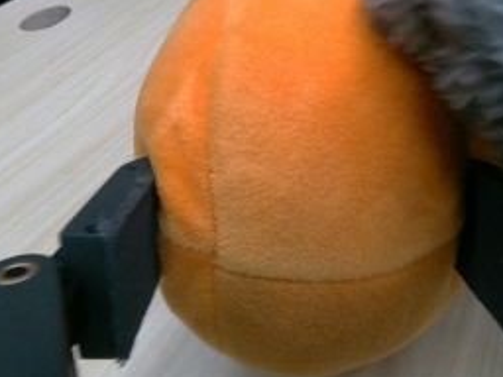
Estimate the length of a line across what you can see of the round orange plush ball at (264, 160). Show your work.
Real size ≈ 5.8 cm
Opposite edges: (157, 180), (453, 125)
Size in pixels = √((453 − 157)² + (180 − 125)²) = 301 px
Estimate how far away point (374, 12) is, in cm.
7.4
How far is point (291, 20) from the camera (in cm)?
7.7
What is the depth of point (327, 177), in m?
0.07
